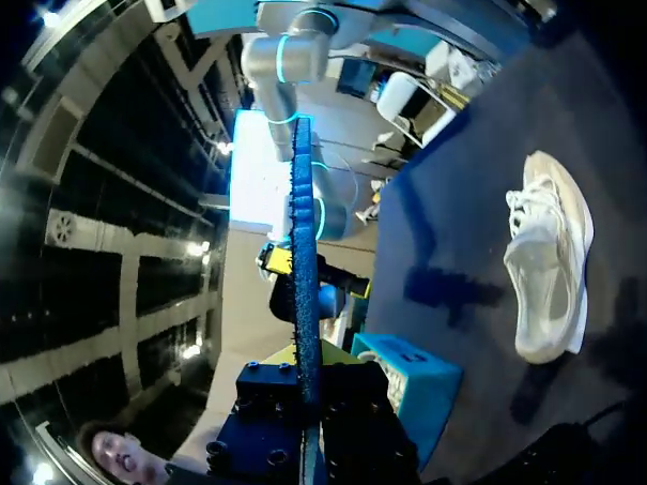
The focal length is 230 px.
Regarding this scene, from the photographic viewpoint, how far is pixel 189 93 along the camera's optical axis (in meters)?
3.31

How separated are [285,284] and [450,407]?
42.6 cm

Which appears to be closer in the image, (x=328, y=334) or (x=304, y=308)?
(x=304, y=308)

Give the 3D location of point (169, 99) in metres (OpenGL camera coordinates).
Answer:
(-2.862, 2.781, -2.894)

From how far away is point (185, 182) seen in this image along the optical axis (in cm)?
412.8

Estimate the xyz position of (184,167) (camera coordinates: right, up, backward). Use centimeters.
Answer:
(-293.1, 163.7, -397.8)

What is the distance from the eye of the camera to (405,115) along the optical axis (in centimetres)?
235.1

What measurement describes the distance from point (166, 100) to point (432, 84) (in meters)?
4.31

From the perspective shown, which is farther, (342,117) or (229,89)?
(229,89)

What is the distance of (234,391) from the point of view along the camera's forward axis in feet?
6.48

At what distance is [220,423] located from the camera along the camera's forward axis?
154.5 cm

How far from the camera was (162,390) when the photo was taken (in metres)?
3.34

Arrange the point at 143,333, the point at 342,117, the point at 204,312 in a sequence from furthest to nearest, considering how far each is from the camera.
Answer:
the point at 204,312, the point at 143,333, the point at 342,117

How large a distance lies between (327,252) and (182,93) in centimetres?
430.8

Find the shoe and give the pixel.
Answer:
[553, 269]

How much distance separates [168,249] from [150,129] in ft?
8.12

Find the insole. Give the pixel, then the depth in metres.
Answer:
(302, 281), 0.062 metres

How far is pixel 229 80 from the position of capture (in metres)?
4.09

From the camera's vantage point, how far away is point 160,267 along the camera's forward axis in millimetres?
3698
